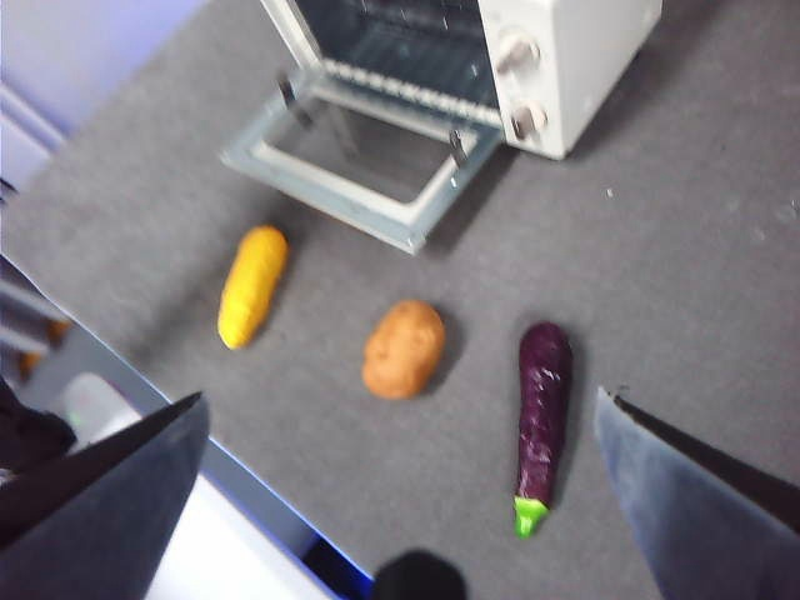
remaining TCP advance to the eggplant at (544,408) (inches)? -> Close to 10 inches.
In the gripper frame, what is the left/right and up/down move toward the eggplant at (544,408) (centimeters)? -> It's 10 centimeters to the right and 17 centimeters down.
